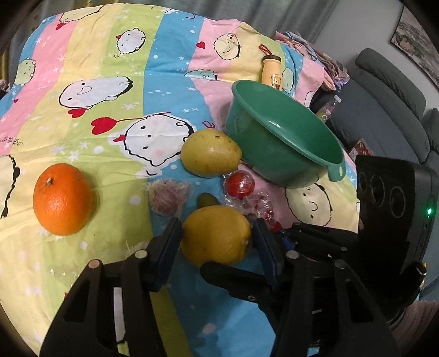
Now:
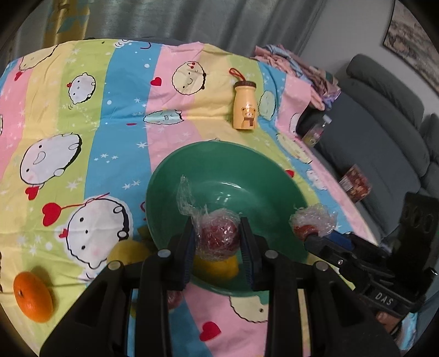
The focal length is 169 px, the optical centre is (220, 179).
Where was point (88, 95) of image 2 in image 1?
[136, 48]
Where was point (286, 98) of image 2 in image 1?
[302, 77]
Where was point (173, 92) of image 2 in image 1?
[214, 55]
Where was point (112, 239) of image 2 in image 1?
[177, 142]
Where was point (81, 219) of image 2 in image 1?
[143, 127]
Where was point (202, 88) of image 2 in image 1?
[237, 56]
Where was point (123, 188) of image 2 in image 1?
[183, 112]
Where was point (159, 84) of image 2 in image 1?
[203, 47]
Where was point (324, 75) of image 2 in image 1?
[336, 62]
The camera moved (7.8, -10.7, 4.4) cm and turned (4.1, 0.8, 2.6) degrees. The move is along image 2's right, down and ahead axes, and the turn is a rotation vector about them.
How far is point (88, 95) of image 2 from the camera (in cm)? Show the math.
Same point in image 1: (136, 48)
Lens distortion: too large to triangulate
Depth by eye: about 26.9 cm
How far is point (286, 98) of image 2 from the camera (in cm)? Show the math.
Same point in image 1: (302, 77)
Lens distortion: too large to triangulate
Depth by eye: about 55.2 cm
